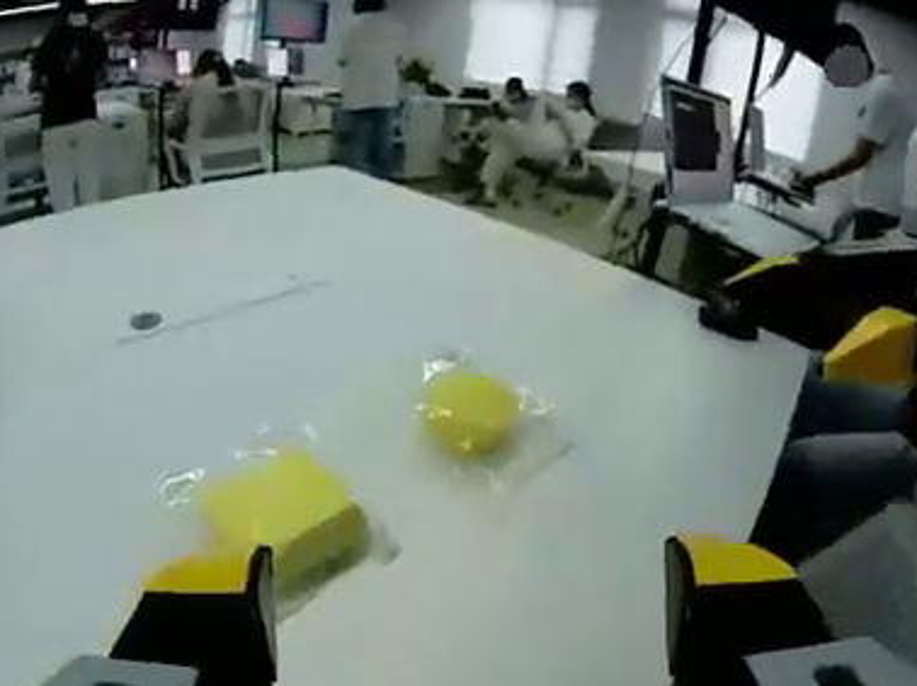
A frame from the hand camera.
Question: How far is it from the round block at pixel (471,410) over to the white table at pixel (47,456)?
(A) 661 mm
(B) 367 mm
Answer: B

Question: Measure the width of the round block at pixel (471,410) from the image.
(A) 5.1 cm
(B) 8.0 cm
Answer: B

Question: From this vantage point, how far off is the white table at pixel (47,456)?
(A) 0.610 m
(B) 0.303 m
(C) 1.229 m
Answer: B

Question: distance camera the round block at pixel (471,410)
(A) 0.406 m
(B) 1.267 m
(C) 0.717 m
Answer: A

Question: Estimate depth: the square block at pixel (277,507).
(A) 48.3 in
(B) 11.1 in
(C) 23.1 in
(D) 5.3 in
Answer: B

